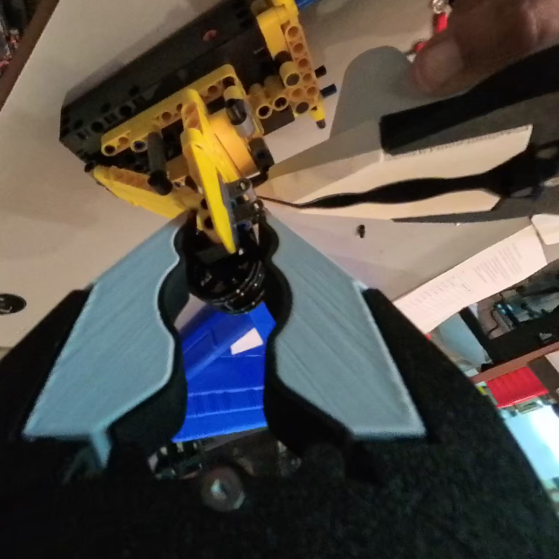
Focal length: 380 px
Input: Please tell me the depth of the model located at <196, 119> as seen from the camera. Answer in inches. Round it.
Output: 6 inches
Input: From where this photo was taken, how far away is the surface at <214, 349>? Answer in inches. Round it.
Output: 15 inches
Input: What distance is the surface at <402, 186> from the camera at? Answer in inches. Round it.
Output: 6 inches
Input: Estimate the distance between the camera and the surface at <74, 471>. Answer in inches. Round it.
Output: 2 inches
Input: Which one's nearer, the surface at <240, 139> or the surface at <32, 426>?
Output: The surface at <32, 426>
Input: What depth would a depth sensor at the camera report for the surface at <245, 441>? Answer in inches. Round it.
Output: 82 inches
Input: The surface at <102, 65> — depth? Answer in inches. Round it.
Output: 6 inches
